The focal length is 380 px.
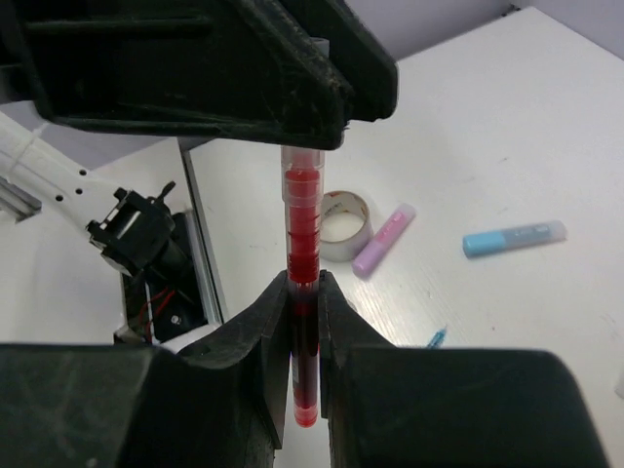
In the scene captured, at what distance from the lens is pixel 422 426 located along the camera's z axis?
30mm

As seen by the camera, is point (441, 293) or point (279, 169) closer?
point (441, 293)

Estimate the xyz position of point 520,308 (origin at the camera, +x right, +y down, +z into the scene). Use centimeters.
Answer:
(22.1, 8.6, 42.1)

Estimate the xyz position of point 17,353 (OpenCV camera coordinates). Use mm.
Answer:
(-27, 11, 34)

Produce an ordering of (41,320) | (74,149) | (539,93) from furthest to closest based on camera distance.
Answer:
(74,149)
(539,93)
(41,320)

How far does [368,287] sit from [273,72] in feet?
1.347

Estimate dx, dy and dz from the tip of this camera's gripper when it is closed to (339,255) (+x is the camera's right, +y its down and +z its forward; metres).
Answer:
(0.030, 0.012, 0.340)

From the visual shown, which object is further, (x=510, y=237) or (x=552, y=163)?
(x=552, y=163)

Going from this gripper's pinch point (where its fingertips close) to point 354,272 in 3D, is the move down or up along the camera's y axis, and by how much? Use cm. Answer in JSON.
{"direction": "down", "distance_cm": 3.3}

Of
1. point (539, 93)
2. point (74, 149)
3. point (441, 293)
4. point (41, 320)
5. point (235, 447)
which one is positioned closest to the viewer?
point (235, 447)

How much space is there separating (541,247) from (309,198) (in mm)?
443

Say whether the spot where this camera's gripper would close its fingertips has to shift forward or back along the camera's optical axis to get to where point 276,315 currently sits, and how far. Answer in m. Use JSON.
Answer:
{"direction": "back", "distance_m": 0.050}

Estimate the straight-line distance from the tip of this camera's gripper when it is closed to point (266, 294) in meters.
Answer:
0.035

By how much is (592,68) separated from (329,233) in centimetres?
49.3

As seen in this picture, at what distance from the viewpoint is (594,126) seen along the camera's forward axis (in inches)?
20.98

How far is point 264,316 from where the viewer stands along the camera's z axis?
97mm

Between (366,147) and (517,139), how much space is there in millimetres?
220

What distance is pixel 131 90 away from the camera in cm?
10.6

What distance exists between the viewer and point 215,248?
1.827ft

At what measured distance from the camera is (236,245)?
551 mm

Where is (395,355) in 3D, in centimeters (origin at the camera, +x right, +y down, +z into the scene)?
(0.7, 1.1, 3.4)

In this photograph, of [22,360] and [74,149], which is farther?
[74,149]

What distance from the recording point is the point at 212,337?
83mm

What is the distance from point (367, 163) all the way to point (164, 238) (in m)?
0.309

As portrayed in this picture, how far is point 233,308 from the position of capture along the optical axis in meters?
0.496

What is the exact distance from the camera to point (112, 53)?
4.04 inches

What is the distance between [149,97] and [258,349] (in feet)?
0.244
